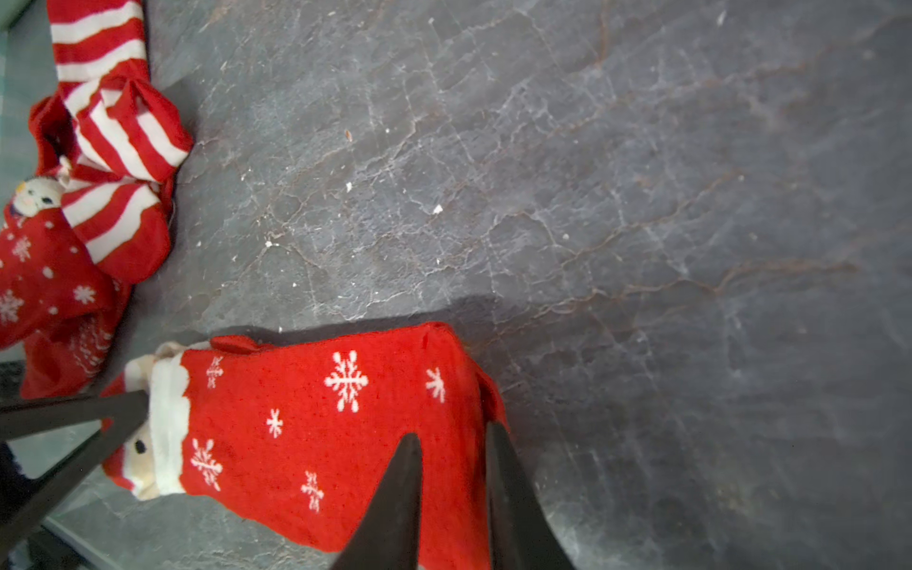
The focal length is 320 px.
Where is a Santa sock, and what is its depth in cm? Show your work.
Position in the image: (273, 430)
Opposite edges: (291, 539), (315, 343)
Span in pixels = √((315 - 291)² + (539 - 343)²) = 197 px
True span ≈ 8.3 cm
Depth = focal length × true span / span in pixels = 320 × 8.3 / 197 = 13.5 cm
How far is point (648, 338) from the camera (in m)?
0.104
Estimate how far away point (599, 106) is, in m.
0.115
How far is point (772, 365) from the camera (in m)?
0.091
